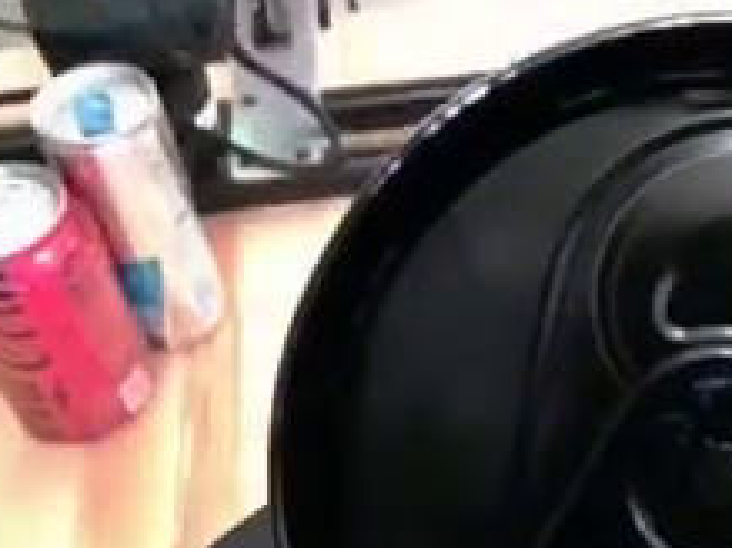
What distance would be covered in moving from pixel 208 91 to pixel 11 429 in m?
0.199

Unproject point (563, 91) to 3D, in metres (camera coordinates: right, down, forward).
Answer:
(0.014, -0.013, 0.077)

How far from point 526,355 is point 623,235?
1.1cm

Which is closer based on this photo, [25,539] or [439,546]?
[439,546]

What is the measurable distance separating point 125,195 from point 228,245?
0.414ft

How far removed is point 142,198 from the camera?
19.33 inches

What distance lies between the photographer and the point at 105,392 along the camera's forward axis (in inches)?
19.84

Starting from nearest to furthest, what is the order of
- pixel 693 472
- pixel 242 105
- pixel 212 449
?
pixel 693 472 < pixel 212 449 < pixel 242 105

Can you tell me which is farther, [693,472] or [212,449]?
[212,449]

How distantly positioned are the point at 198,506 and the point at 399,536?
430 mm

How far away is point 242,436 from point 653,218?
45.7cm

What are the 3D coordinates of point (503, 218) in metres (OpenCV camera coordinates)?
(0.010, -0.004, 0.079)

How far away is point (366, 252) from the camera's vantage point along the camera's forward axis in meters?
0.080

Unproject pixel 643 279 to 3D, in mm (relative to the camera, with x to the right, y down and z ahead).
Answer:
(19, 0, 74)

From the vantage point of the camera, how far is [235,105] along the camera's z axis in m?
0.644

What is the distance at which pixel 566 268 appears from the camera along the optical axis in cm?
7.7

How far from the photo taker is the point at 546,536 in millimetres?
74

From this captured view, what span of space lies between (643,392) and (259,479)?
442mm

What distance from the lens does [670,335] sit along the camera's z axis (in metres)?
0.073

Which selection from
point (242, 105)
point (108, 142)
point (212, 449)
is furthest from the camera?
point (242, 105)

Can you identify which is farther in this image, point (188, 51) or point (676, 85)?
point (188, 51)

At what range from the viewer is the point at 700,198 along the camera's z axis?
0.073 metres

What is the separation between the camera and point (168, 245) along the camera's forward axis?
1.690ft
